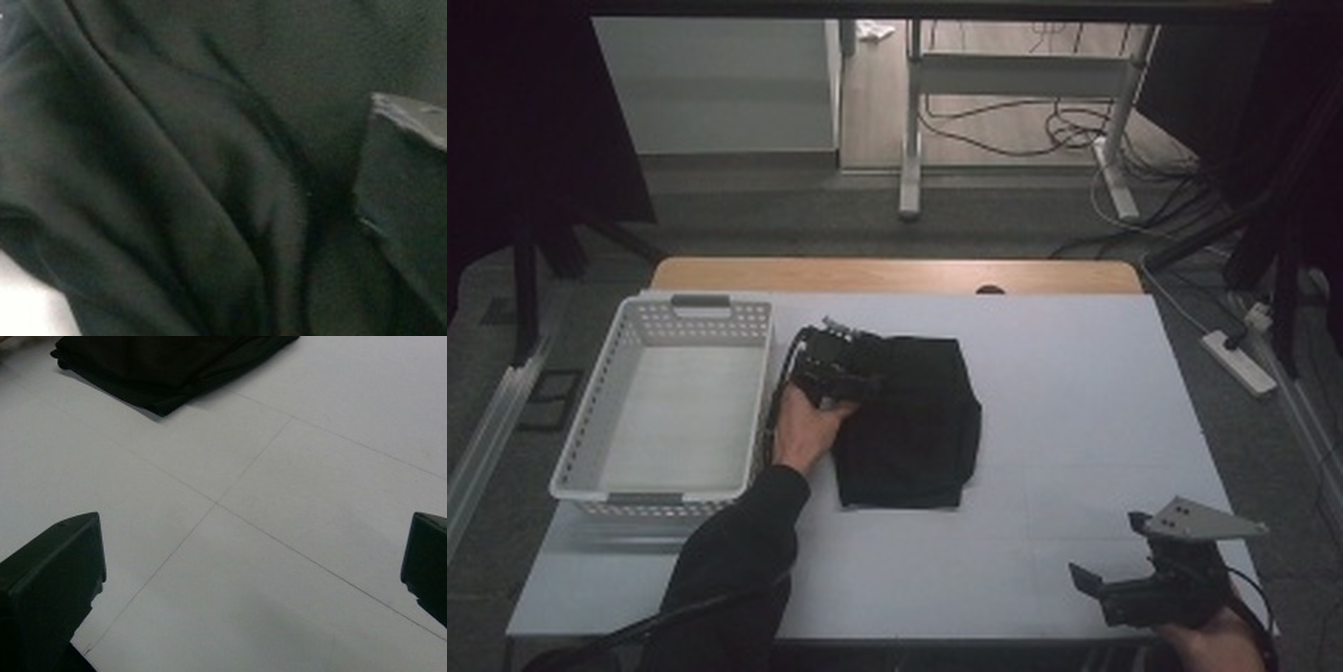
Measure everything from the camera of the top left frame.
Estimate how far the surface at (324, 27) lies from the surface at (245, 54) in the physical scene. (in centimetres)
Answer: It's about 2.0 cm.
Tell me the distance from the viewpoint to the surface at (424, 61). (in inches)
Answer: Estimated at 5.1 in.
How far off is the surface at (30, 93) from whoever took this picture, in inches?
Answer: Roughly 4.0 in from the viewpoint.
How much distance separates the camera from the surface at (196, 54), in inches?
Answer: It's about 4.6 in away.
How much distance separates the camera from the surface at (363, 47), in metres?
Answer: 0.126 m.
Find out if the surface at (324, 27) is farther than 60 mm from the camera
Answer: Yes.
